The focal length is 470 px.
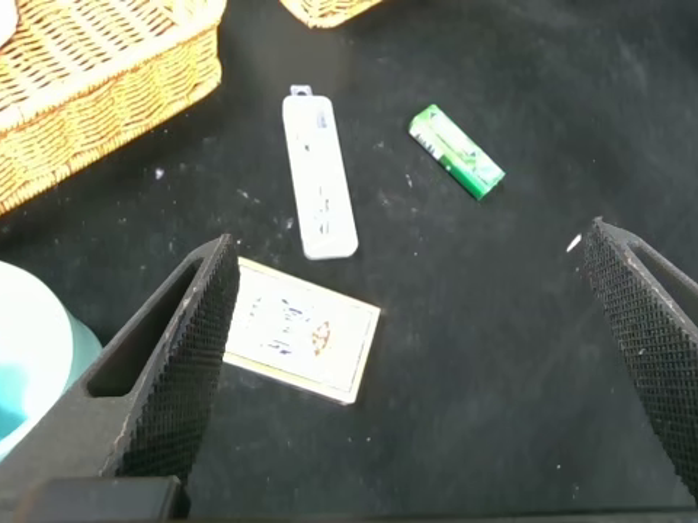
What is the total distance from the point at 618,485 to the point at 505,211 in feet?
0.704

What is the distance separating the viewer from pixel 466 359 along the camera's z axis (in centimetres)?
32.1

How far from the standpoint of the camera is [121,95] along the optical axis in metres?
0.279

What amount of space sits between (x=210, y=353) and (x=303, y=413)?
0.196 metres

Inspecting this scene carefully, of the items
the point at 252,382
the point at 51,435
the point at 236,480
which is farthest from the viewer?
the point at 252,382

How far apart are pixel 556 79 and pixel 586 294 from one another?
21.8 cm

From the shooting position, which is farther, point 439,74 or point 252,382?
point 439,74

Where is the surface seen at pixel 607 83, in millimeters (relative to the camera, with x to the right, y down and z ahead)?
(261, -180, 459)

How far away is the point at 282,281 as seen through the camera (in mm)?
292

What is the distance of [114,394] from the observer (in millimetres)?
78

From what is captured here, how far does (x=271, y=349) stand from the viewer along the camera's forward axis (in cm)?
27.5

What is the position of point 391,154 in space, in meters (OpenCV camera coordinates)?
(0.034, -0.083, 0.365)

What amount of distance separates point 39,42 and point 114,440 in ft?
1.134

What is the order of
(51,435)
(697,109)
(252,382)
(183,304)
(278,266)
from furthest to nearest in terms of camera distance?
1. (697,109)
2. (278,266)
3. (252,382)
4. (183,304)
5. (51,435)

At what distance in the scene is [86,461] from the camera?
65 mm

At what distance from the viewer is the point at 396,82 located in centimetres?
39.3

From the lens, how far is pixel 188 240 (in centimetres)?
30.3

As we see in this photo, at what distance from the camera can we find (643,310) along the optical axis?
9.4cm

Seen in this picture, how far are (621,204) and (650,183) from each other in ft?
0.157

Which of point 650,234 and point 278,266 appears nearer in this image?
point 278,266

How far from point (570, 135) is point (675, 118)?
14.5 cm

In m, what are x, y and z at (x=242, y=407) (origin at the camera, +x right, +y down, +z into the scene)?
(-0.062, 0.085, 0.276)

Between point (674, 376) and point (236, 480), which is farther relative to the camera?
point (236, 480)
